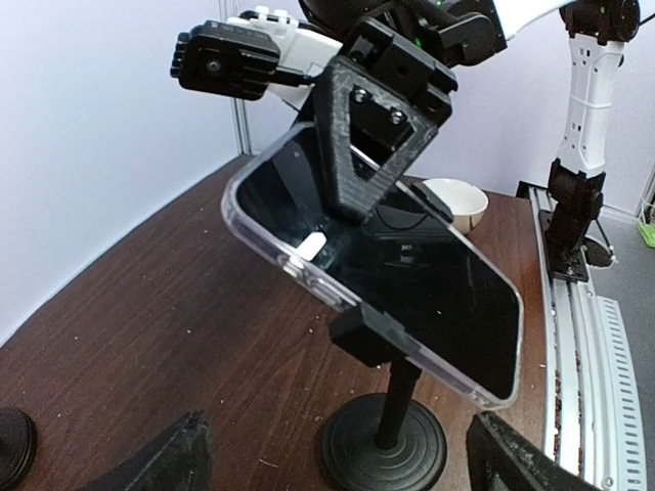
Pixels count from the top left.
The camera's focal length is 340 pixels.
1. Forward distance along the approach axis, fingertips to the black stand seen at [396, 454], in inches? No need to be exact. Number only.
4
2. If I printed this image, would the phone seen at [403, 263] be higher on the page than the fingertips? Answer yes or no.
Yes
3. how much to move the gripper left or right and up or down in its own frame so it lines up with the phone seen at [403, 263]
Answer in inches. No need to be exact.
right 1, up 1
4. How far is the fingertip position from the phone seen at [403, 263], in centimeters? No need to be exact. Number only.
7
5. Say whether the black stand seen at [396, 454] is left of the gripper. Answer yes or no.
No
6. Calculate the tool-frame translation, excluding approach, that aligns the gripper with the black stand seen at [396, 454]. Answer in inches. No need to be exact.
right 2, down 7
